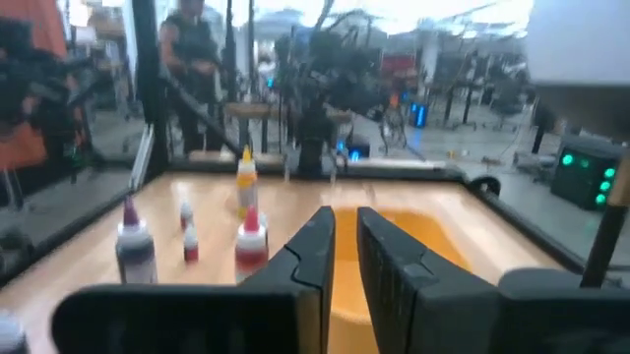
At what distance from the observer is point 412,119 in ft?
16.078

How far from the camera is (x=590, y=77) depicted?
240 mm

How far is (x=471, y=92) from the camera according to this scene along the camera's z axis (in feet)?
15.286

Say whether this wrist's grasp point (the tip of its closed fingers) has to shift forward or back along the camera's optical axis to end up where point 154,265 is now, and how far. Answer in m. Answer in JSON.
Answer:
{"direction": "forward", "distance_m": 0.223}

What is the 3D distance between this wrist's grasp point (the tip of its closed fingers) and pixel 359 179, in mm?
680

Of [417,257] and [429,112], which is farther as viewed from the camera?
[429,112]

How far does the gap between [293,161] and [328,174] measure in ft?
0.296

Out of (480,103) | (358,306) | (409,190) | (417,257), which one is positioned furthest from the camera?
(480,103)

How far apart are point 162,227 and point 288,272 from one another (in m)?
0.511

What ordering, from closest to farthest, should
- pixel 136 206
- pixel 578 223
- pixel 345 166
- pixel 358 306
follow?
pixel 358 306
pixel 136 206
pixel 345 166
pixel 578 223

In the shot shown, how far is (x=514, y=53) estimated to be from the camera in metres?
4.435

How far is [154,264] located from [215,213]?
23.5cm

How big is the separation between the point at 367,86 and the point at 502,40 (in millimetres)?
4960

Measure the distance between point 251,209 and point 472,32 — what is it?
520.3cm

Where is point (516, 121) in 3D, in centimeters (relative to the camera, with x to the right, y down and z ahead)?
(294.2, -77.8, 458.5)

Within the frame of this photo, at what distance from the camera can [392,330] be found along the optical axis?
7.4 centimetres

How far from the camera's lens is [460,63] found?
4580mm

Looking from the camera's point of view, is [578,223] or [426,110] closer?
[578,223]

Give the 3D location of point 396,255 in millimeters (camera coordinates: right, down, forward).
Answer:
(19, 18, 72)

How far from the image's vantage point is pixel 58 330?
3.6 cm

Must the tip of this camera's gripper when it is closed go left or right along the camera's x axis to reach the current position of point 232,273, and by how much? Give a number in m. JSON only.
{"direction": "left", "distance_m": 0.113}

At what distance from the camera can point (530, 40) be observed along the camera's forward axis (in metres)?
0.292

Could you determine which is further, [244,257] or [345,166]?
[345,166]

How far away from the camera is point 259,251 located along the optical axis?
31.1 centimetres

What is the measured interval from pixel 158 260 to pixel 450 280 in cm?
44.3

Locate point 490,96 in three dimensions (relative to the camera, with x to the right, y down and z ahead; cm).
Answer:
(258.2, -114.1, 461.2)

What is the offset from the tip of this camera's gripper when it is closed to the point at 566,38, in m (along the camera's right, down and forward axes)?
(0.197, -0.130, 0.150)
